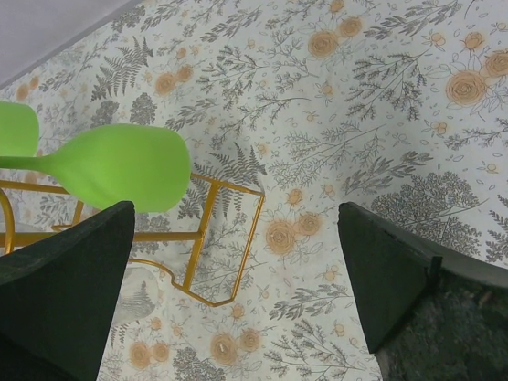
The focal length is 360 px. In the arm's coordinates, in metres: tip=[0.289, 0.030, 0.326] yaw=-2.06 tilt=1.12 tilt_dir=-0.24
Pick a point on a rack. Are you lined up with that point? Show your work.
Rack: at (200, 236)
Where the gripper would land, going straight down: (356, 224)
Error right in the image ~ -0.188 m
Error up in the image ~ -0.014 m
Image right, in the arm's axes = (cos(yaw), sin(yaw)) = (cos(-2.06), sin(-2.06)) = (-0.470, -0.883)
Image up, in the arm's axes = (-sin(yaw), cos(yaw)) = (0.883, -0.470)
Move = error right * image right + error up * image up = -0.188 * (-0.470, -0.883) + (-0.014) * (0.883, -0.470) = (0.076, 0.173) m
New position = tip + move = (0.289, 0.030) + (0.076, 0.173) = (0.365, 0.203) m
Distance to move = sqrt(0.076**2 + 0.173**2) = 0.189 m
Lined up (within 0.02 m)? 0.189 >= 0.02, so no
